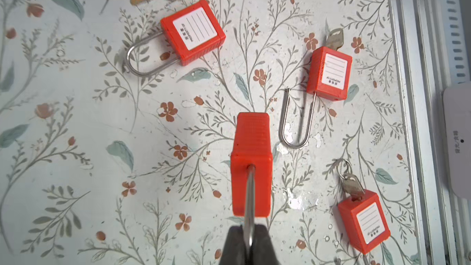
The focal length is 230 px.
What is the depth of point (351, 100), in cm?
26.8
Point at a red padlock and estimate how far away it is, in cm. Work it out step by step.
Position in the image: (250, 162)
Edges: (230, 164), (272, 165)
Span in pixels = √((272 - 230)² + (165 - 164)²) = 42 px
Real span ≈ 2.0 cm
Depth = focal length × real span / span in pixels = 230 × 2.0 / 42 = 11.0 cm
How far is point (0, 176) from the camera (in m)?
0.173
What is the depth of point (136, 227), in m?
0.195
